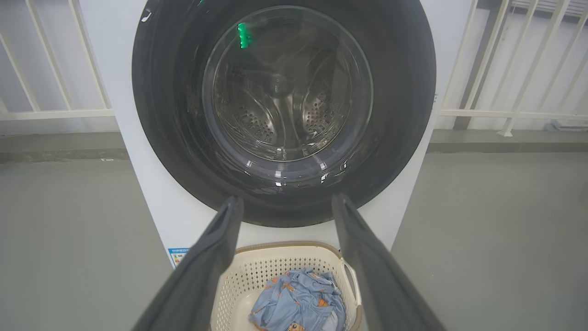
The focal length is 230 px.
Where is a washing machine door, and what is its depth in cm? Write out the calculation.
Pixel: (404, 92)
Opposite edges: (138, 113), (430, 113)
Size in pixels = 430 - 138 = 292 px
Real size ≈ 46.0 cm
Distance from the camera = focal length · real size / size in pixels = 230 · 46.0 / 292 = 36.2 cm
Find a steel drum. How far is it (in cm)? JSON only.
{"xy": [285, 105], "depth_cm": 43.8}
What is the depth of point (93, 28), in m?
0.303
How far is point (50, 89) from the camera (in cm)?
87.8
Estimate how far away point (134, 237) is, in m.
0.683
